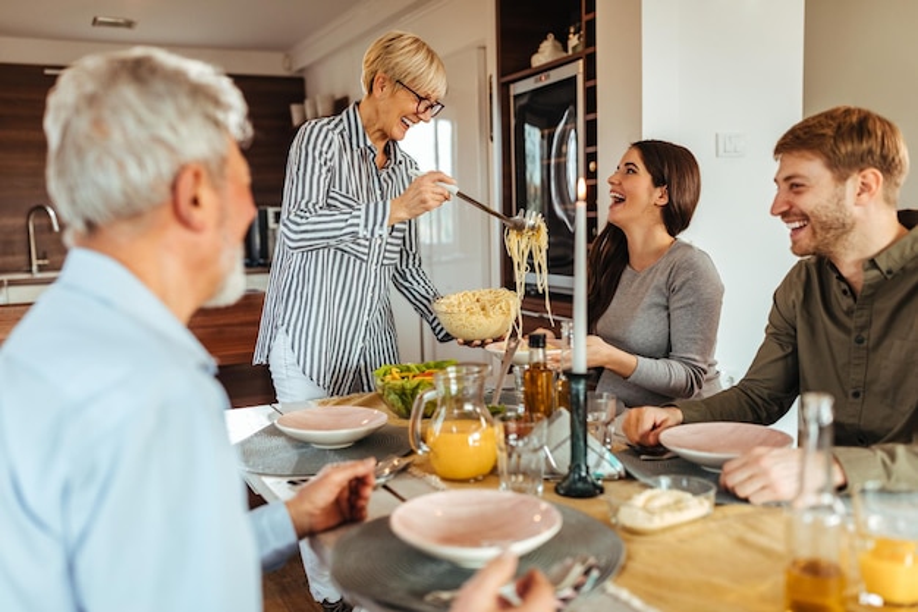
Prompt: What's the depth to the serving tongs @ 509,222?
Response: 2.72 m, roughly.

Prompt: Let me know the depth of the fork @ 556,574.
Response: Close to 1.47 m.

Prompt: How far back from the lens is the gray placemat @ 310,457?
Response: Its depth is about 1.99 m.

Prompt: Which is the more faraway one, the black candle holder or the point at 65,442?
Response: The black candle holder is more distant.

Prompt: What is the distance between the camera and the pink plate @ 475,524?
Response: I'd say 1.59 m.

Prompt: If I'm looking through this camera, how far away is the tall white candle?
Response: 1.68 m.

